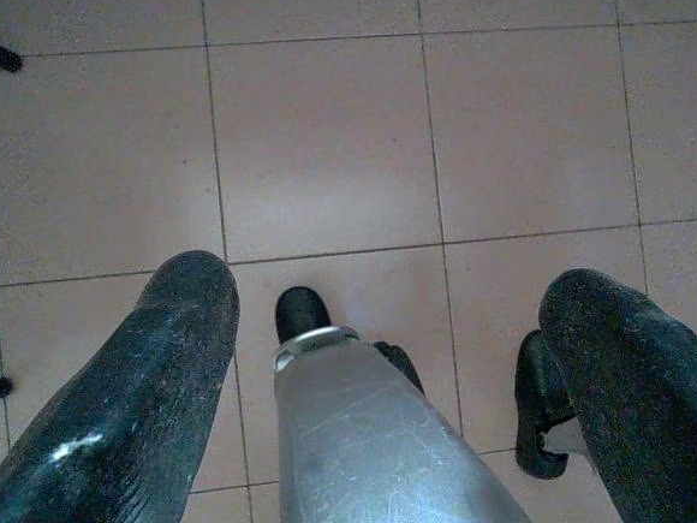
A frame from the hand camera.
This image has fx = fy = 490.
Q: Note to self: check how much farther the surface at column 415, row 244 is from the camera than the surface at column 93, row 379.
Options: 269cm | 60cm | 127cm | 573cm
A: 60cm
Q: Need to know if the surface at column 575, row 224 is further from the camera than the surface at column 361, row 504.
Options: Yes | No
A: Yes
Q: Report the depth value at the surface at column 386, row 22.
Options: 126cm | 66cm
A: 66cm
